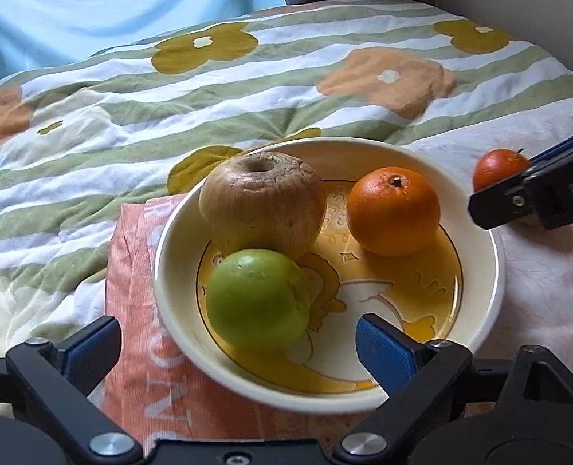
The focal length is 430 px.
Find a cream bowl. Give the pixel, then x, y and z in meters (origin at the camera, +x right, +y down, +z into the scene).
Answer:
(485,283), at (0.109, 0.028, 0.214)

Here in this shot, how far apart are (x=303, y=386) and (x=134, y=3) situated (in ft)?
4.700

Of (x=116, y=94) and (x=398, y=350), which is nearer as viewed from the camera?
(x=398, y=350)

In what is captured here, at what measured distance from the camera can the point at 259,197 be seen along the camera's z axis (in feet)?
0.718

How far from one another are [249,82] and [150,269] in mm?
664

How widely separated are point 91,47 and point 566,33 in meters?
1.493

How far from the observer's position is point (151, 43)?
102.8 cm

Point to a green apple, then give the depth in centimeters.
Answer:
(257,300), 19.5 centimeters

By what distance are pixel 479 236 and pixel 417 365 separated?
0.158m

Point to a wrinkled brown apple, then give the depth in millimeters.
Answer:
(262, 202), 219 millimeters

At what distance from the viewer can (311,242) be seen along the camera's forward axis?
0.242 metres

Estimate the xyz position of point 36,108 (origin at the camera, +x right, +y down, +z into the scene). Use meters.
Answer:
(-0.587, -0.296, 0.858)

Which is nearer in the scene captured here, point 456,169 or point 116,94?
point 456,169

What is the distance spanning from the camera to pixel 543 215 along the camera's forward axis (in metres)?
0.127

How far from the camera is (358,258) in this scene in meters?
0.262

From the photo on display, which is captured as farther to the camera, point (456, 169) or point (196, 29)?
point (196, 29)

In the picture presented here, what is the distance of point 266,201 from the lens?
219 mm

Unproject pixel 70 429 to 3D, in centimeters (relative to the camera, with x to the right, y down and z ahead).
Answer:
(-3.6, 3.5, 6.1)

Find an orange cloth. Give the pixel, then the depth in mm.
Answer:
[138,377], 207 mm

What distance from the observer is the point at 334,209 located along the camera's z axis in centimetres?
29.3

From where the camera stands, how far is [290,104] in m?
0.774
